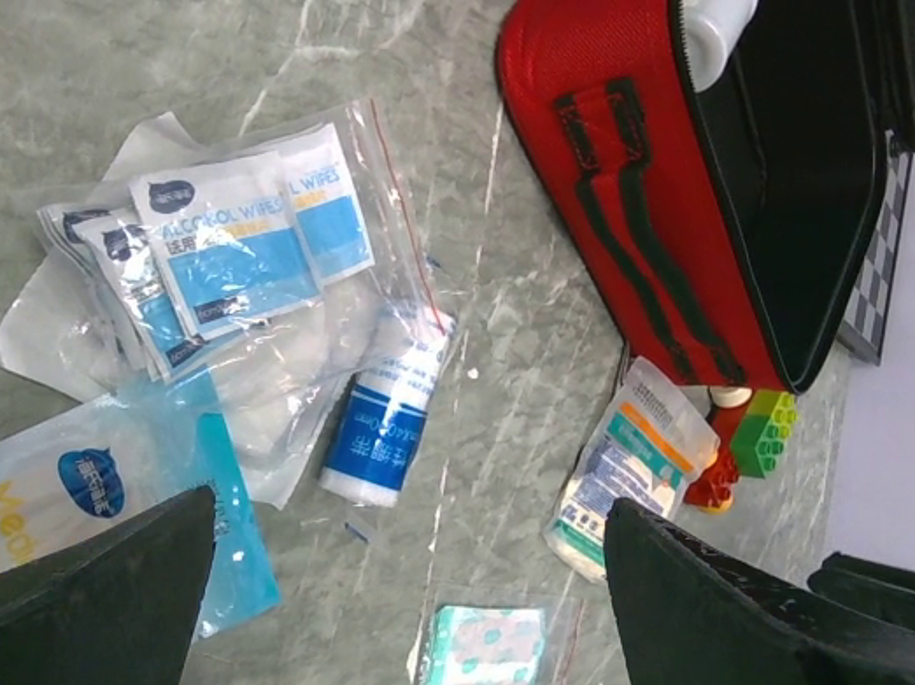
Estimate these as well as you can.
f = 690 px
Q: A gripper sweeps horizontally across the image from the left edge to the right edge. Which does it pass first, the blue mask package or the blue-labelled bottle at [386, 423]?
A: the blue mask package
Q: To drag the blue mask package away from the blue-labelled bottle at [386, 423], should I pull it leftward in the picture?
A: yes
